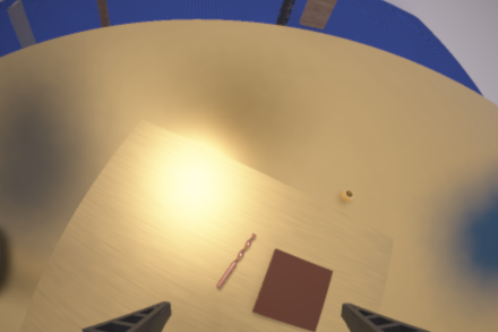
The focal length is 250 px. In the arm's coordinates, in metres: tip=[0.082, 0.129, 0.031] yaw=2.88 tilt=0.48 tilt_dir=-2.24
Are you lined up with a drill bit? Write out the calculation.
Drill bit: pixel (234, 263)
Spot straight below the gripper: (233, 308)
Offset right in the image ≈ -0.001 m
Offset up in the image ≈ 0.039 m
Image right, in the arm's axes = (cos(yaw), sin(yaw)) = (cos(2.88), sin(2.88)) = (-0.966, 0.259)
Image up, in the arm's axes = (-sin(yaw), cos(yaw)) = (-0.259, -0.966)
Move = offset right × image right + offset up × image up = -0.001 × (-0.966, 0.259) + 0.039 × (-0.259, -0.966) = (-0.009, -0.038) m
New position = tip + move = (0.082, 0.129) + (-0.009, -0.038) = (0.073, 0.091) m
Length of the move = √((-0.009)² + (-0.038)²) = 0.039 m
Lined up (within 0.02 m)? 0.039 ≥ 0.02, so no
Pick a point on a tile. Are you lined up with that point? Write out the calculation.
Tile: pixel (293, 291)
Spot straight below the gripper: (233, 308)
Offset right in the image ≈ 0.052 m
Offset up in the image ≈ 0.015 m
Image right, in the arm's axes = (cos(yaw), sin(yaw)) = (cos(2.88), sin(2.88)) = (-0.966, 0.259)
Image up, in the arm's axes = (-sin(yaw), cos(yaw)) = (-0.259, -0.966)
Move = offset right × image right + offset up × image up = 0.052 × (-0.966, 0.259) + 0.015 × (-0.259, -0.966) = (-0.054, -0.001) m
New position = tip + move = (0.082, 0.129) + (-0.054, -0.001) = (0.028, 0.128) m
Length of the move = √((-0.054)² + (-0.001)²) = 0.054 m
Lined up (within 0.02 m)? 0.054 ≥ 0.02, so no
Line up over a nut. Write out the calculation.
Nut: pixel (350, 194)
Spot straight below the gripper: (233, 308)
Offset right in the image ≈ 0.128 m
Offset up in the image ≈ 0.121 m
Image right, in the arm's axes = (cos(yaw), sin(yaw)) = (cos(2.88), sin(2.88)) = (-0.966, 0.259)
Image up, in the arm's axes = (-sin(yaw), cos(yaw)) = (-0.259, -0.966)
Move = offset right × image right + offset up × image up = 0.128 × (-0.966, 0.259) + 0.121 × (-0.259, -0.966) = (-0.155, -0.084) m
New position = tip + move = (0.082, 0.129) + (-0.155, -0.084) = (-0.073, 0.045) m
Length of the move = √((-0.155)² + (-0.084)²) = 0.176 m
Lined up to begin with (within 0.02 m)? 0.176 ≥ 0.02, so no
